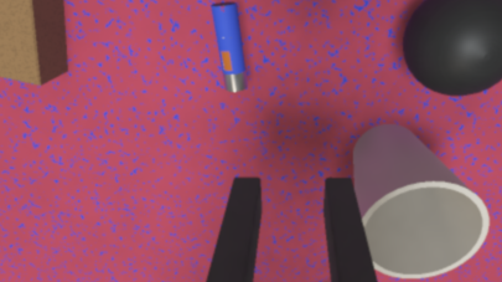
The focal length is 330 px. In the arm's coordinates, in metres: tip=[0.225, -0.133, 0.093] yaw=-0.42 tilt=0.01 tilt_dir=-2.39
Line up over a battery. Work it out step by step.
Battery: at (229, 46)
Going straight down, the gripper lands at: (293, 100)
Gap right in the picture ≈ -0.037 m
Gap up in the picture ≈ 0.038 m
Picture right, in the arm's axes = (cos(yaw), sin(yaw)) = (cos(-0.42), sin(-0.42)) = (0.913, -0.408)
Picture up, in the arm's axes = (-sin(yaw), cos(yaw)) = (0.408, 0.913)
Move = gap right × picture right + gap up × picture up = -0.037 × (0.913, -0.408) + 0.038 × (0.408, 0.913) = (-0.018, 0.050) m
Target = tip + move = (0.225, -0.133) + (-0.018, 0.050) = (0.207, -0.083) m
Distance to move = √((-0.018)² + 0.050²) = 0.053 m
Already lined up (within 0.02 m)? 0.053 ≥ 0.02, so no
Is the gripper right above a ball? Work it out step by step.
Ball: at (464, 39)
Going straight down, the gripper lands at: (293, 100)
Gap right in the picture ≈ 0.076 m
Gap up in the picture ≈ 0.054 m
Picture right, in the arm's axes = (cos(yaw), sin(yaw)) = (cos(-0.42), sin(-0.42)) = (0.913, -0.408)
Picture up, in the arm's axes = (-sin(yaw), cos(yaw)) = (0.408, 0.913)
Move = gap right × picture right + gap up × picture up = 0.076 × (0.913, -0.408) + 0.054 × (0.408, 0.913) = (0.091, 0.018) m
Target = tip + move = (0.225, -0.133) + (0.091, 0.018) = (0.316, -0.115) m
Distance to move = √(0.091² + 0.018²) = 0.093 m
Lined up (within 0.02 m)? 0.093 ≥ 0.02, so no
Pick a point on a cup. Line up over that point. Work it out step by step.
Cup: at (414, 216)
Going straight down, the gripper lands at: (293, 100)
Gap right in the picture ≈ 0.078 m
Gap up in the picture ≈ -0.062 m
Picture right, in the arm's axes = (cos(yaw), sin(yaw)) = (cos(-0.42), sin(-0.42)) = (0.913, -0.408)
Picture up, in the arm's axes = (-sin(yaw), cos(yaw)) = (0.408, 0.913)
Move = gap right × picture right + gap up × picture up = 0.078 × (0.913, -0.408) + (-0.062) × (0.408, 0.913) = (0.046, -0.088) m
Target = tip + move = (0.225, -0.133) + (0.046, -0.088) = (0.271, -0.221) m
Distance to move = √(0.046² + (-0.088)²) = 0.099 m
Already lined up (within 0.02 m)? 0.099 ≥ 0.02, so no
